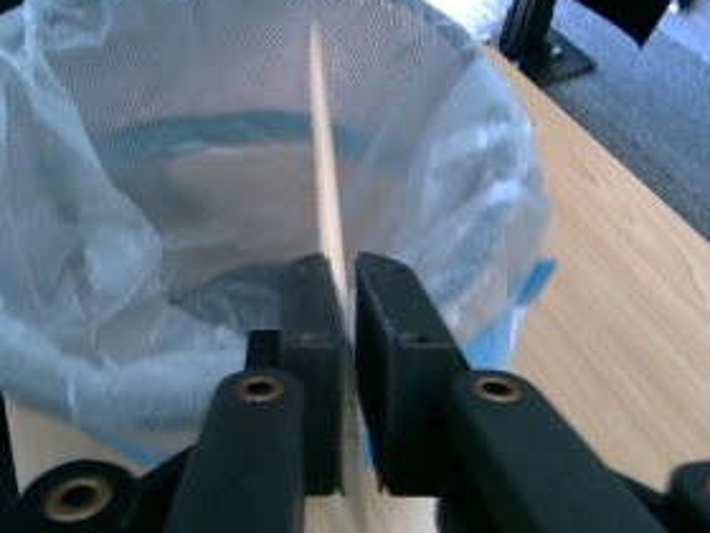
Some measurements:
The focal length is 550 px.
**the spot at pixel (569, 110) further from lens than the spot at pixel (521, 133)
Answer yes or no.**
Yes.

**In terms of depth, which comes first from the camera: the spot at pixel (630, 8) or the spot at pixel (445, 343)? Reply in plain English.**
Between the spot at pixel (630, 8) and the spot at pixel (445, 343), the lens is nearest to the spot at pixel (445, 343).

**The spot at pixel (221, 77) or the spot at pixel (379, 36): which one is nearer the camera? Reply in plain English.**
Of the spot at pixel (221, 77) and the spot at pixel (379, 36), the lower depth value goes to the spot at pixel (379, 36).

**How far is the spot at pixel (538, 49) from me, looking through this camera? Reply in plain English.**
Along the camera's viewing axis, the spot at pixel (538, 49) is 1.616 m out.

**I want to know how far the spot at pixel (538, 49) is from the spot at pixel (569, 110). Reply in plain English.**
A string stretched from the spot at pixel (538, 49) to the spot at pixel (569, 110) would measure 0.227 m.

